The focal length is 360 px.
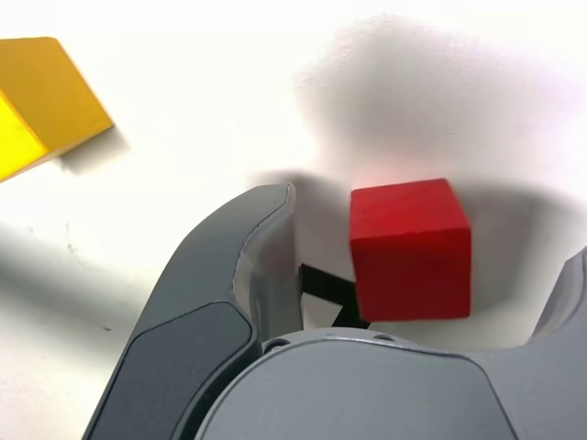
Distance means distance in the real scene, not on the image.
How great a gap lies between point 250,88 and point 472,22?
8.2cm

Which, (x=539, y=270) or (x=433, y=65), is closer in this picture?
(x=433, y=65)

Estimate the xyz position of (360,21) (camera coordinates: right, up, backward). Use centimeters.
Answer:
(2.5, 7.0, -12.4)

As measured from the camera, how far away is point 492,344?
0.187m

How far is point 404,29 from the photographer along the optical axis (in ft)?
0.404

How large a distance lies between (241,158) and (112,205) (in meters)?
0.079

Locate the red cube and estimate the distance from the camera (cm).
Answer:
[412,248], 11.4 cm

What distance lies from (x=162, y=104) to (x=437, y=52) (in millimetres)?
111

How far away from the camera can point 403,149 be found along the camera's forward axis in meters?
0.144

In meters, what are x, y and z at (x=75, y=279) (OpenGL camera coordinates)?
(-0.133, -0.036, -0.220)

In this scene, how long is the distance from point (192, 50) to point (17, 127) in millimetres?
68

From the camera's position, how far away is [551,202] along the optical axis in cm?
14.4

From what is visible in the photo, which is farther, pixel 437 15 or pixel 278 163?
pixel 278 163

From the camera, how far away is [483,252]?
0.527 feet

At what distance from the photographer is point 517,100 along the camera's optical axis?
0.419 ft

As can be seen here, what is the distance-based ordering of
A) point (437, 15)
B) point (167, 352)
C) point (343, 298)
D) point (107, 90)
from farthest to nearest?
point (343, 298), point (107, 90), point (437, 15), point (167, 352)

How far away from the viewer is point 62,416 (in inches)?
12.47

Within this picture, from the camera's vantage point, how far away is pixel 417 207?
127 mm
